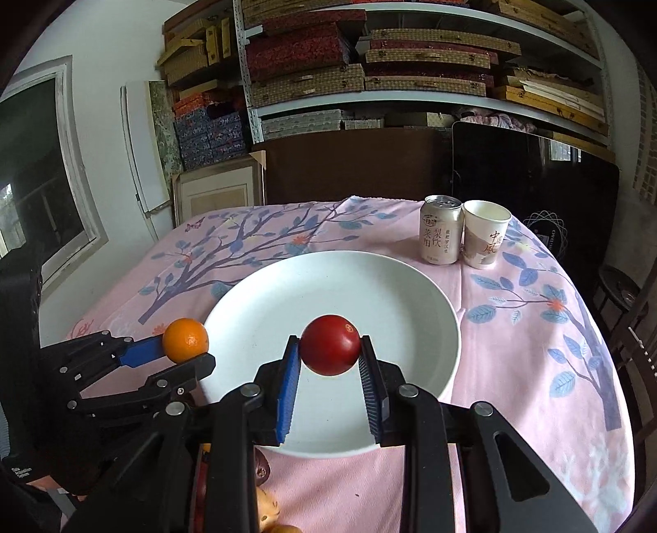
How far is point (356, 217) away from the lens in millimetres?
493

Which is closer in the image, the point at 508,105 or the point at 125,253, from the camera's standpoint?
the point at 508,105

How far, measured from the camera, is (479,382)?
0.617 ft

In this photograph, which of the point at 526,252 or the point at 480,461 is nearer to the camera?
the point at 480,461

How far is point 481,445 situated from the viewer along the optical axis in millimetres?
48

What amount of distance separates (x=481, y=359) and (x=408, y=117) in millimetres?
1118

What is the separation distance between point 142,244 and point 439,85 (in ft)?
5.62

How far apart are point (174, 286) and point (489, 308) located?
47.5cm

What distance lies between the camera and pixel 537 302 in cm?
23.7

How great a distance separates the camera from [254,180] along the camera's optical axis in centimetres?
112.6

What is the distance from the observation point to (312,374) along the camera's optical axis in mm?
222

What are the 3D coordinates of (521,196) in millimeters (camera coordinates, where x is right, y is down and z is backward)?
(798, -349, -792)

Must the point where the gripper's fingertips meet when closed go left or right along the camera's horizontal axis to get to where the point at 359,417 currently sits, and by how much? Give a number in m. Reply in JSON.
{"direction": "right", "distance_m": 0.022}

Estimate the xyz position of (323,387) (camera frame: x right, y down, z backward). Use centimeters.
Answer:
(-0.6, 9.5, -21.0)

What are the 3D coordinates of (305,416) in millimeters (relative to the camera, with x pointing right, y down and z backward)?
(-20, 113, -187)

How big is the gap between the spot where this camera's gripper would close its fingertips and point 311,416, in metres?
0.10

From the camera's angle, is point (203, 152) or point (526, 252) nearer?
point (526, 252)

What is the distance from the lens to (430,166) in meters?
0.94

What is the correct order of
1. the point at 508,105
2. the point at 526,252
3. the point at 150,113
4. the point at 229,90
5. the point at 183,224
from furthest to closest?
the point at 229,90, the point at 150,113, the point at 508,105, the point at 183,224, the point at 526,252

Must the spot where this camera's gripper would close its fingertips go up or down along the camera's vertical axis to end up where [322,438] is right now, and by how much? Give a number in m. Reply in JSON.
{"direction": "down", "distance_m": 0.083}

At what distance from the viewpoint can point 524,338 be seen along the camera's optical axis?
0.21 metres

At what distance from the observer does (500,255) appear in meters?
0.33

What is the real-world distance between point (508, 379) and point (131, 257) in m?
1.60

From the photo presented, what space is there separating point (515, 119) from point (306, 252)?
121.4 centimetres

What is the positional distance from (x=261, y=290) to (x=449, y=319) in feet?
0.72

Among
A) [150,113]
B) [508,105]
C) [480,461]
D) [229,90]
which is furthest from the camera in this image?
[229,90]

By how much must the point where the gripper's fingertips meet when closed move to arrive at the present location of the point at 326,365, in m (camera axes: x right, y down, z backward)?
(-0.003, 0.001, 0.022)
